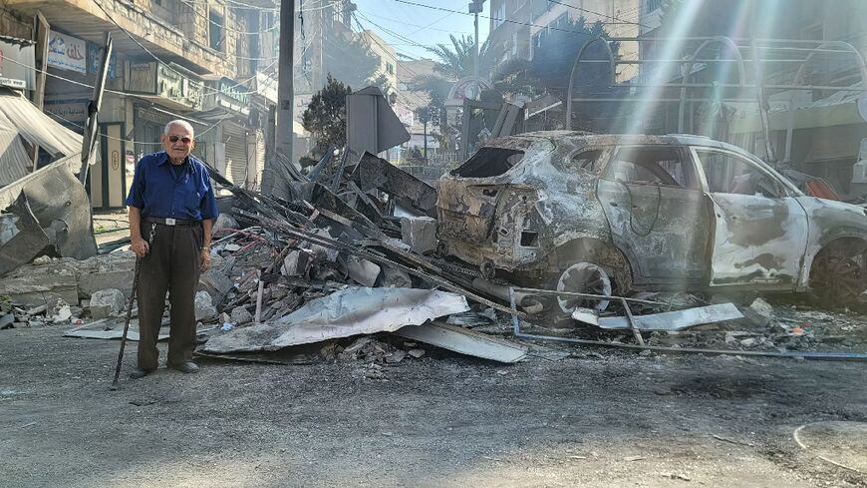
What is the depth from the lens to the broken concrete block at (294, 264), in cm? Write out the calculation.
Opposite edges: (280, 267), (309, 267)
True size across the line of sight ≈ 29.9 cm
Size in pixels = 309 − 280 = 29 px
Focal length ≈ 640 px
Depth = focal length × true size / size in pixels = 640 × 29.9 / 29 = 659.9 cm
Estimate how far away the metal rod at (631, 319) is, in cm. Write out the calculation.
Opposite edges: (621, 298), (642, 346)
True size across the line of sight ≈ 44.7 cm
Size in pixels = √((642 − 621)² + (346 − 298)²) = 52 px
Depth = focal length × true size / size in pixels = 640 × 44.7 / 52 = 550.2 cm
